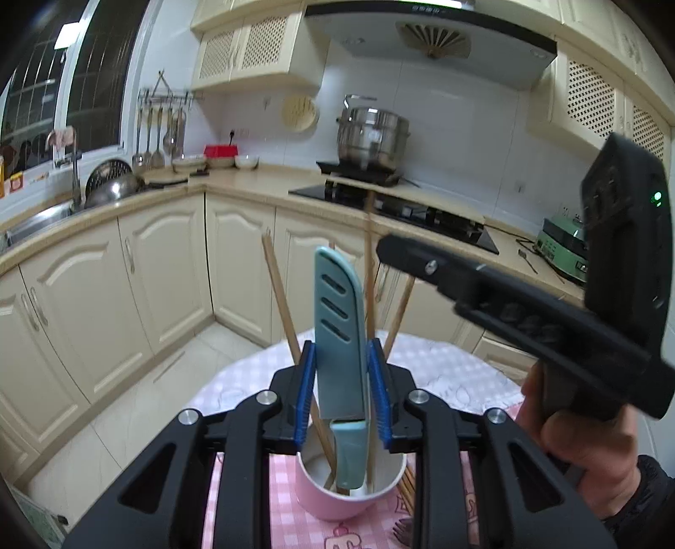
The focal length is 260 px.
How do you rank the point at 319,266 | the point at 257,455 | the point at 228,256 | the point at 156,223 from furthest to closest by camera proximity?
the point at 228,256 > the point at 156,223 > the point at 319,266 > the point at 257,455

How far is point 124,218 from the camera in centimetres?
66.2

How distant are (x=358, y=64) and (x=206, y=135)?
42.29 inches

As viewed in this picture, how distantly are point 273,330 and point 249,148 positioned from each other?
1163 mm

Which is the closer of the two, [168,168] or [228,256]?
[228,256]

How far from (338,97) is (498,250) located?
1.091 m

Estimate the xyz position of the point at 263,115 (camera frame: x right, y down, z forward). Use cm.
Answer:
(-47.0, -103.3, 131.1)

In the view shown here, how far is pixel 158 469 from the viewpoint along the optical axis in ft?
0.144

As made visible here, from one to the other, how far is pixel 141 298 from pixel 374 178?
1.024 m

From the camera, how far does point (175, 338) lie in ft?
3.533

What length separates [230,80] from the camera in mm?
970

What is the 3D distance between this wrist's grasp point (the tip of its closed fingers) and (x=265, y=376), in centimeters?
23.6

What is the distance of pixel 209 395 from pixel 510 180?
1360 millimetres

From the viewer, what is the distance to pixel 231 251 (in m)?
1.063

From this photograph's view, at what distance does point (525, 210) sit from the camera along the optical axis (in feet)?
3.288

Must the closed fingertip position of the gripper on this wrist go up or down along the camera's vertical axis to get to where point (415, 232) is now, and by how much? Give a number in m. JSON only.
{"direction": "up", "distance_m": 0.184}

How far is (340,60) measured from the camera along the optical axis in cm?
101.2

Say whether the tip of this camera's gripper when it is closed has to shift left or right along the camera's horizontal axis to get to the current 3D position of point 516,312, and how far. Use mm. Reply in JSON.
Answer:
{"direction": "right", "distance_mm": 55}

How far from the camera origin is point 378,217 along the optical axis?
797 mm

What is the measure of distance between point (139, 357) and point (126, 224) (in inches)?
23.12

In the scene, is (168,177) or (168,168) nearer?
(168,177)

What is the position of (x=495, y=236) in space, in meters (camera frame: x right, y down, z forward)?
(0.649, -0.192, 0.933)

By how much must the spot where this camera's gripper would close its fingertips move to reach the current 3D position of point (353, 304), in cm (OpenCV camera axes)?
(0.6, -2.6, -1.9)

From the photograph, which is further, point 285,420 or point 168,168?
point 168,168

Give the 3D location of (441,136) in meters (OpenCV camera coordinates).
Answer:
(0.482, -0.698, 1.035)

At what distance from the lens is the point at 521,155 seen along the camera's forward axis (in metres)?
0.899

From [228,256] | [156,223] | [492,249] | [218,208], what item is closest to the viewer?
[492,249]
